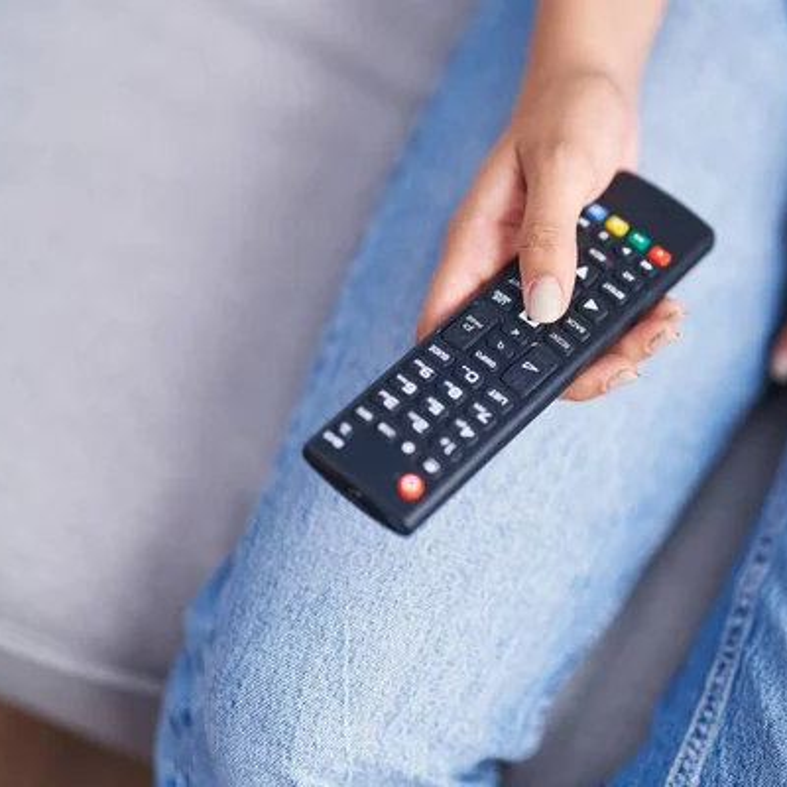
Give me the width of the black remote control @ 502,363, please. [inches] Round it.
Maybe 2 in.
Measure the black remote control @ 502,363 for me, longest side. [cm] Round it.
Roughly 17 cm.
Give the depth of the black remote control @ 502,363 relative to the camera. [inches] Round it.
It's about 25 in away.
